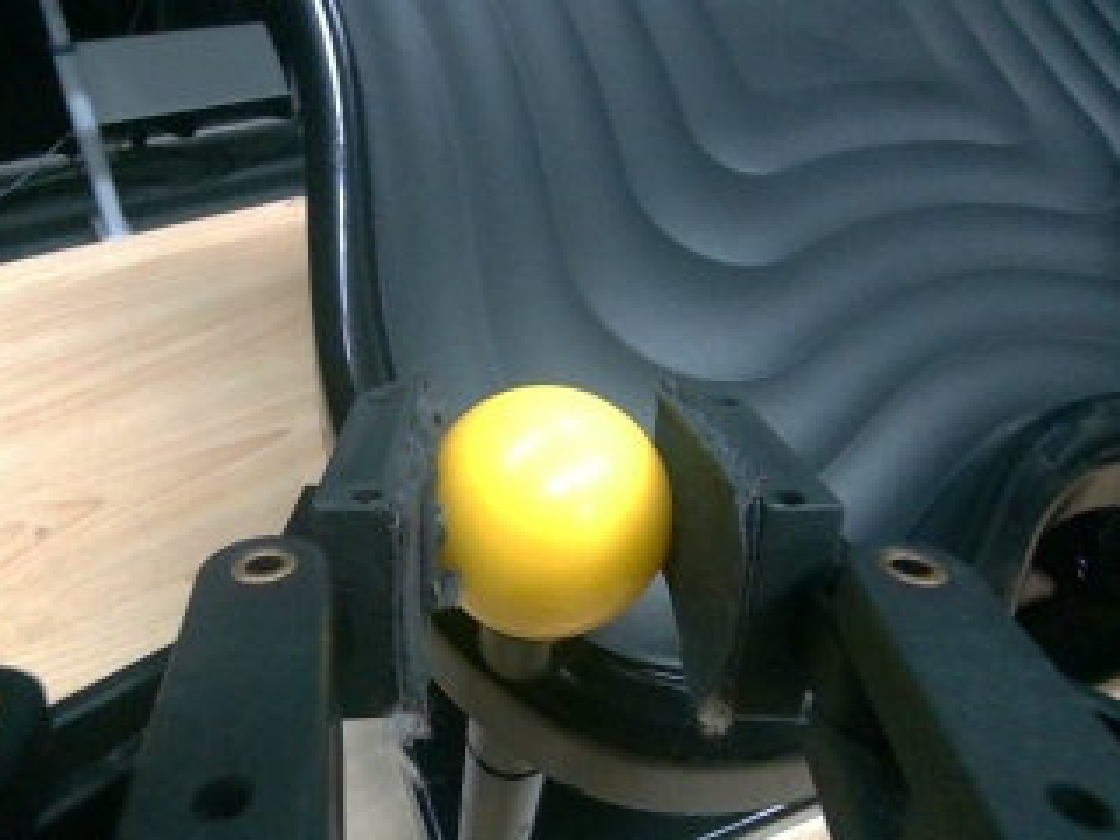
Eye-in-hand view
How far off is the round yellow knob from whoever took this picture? 88 mm.
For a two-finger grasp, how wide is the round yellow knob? 28 mm.
